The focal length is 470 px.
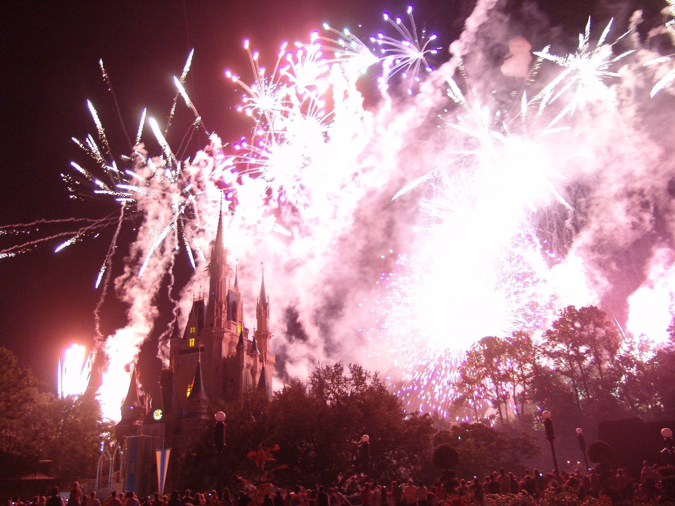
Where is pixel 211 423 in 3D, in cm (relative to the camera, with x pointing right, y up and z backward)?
(-1011, -1364, -3788)

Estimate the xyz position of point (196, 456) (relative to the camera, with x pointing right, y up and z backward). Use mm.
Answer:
(-9933, -14393, -33469)

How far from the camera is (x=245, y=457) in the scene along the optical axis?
30.0 meters

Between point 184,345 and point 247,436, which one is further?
point 184,345

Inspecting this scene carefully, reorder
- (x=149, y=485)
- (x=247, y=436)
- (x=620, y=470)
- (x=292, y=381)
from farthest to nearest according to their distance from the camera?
(x=149, y=485), (x=292, y=381), (x=247, y=436), (x=620, y=470)

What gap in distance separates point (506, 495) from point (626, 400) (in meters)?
38.2

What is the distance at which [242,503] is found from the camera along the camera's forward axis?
43.2ft

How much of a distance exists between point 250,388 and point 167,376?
32358mm

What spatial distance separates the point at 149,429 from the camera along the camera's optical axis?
63375mm

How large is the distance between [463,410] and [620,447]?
149ft

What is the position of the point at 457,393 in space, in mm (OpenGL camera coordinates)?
(14170, -16602, -55938)

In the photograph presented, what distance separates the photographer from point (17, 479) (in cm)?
2184

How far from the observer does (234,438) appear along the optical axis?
31.3 meters

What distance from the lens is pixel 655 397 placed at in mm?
44594

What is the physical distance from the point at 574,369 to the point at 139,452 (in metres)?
50.2

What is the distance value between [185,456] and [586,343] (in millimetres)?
39166

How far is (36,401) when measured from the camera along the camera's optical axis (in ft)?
170

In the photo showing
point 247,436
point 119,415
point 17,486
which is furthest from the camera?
point 119,415

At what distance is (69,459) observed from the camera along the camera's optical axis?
52.8 metres

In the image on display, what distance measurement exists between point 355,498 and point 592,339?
33.1 metres

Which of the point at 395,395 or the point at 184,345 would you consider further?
the point at 184,345

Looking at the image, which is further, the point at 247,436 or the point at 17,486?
the point at 247,436

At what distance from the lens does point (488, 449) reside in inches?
1447
